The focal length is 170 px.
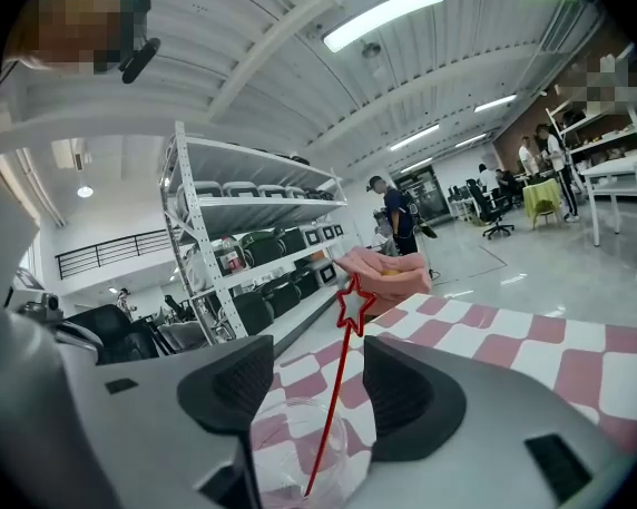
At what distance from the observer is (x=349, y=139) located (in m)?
3.195

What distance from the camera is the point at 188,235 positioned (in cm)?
98.7

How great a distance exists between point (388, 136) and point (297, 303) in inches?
171.35

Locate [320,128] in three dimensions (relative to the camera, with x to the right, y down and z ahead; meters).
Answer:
(0.035, -2.243, 2.578)

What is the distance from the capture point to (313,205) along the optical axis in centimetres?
163.5

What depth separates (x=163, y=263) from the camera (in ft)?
15.219

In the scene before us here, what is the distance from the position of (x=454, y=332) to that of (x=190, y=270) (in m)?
1.066

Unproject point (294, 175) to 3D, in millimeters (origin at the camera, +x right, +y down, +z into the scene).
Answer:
(-266, -885, 1762)

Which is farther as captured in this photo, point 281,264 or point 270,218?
point 270,218

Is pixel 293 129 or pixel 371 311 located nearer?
pixel 371 311

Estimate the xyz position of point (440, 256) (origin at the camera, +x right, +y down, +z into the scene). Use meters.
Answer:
(2.249, 0.041, 2.707)

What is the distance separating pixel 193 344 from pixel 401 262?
10.362 ft

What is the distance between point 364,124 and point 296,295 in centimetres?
340.6

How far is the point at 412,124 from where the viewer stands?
10.021ft

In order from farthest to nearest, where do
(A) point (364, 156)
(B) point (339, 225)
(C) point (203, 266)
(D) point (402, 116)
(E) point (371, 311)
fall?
(A) point (364, 156), (D) point (402, 116), (B) point (339, 225), (E) point (371, 311), (C) point (203, 266)

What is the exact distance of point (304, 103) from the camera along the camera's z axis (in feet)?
6.121

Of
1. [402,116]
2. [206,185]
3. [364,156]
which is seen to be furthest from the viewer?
[364,156]

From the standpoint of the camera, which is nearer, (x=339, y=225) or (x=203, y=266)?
(x=203, y=266)

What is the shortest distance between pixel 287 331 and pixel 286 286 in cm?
39.6

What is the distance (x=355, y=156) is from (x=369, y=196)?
5.285ft

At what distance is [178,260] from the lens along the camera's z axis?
1.009m

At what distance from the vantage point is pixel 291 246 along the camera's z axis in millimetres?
1344

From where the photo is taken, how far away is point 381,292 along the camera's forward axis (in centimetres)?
125.4
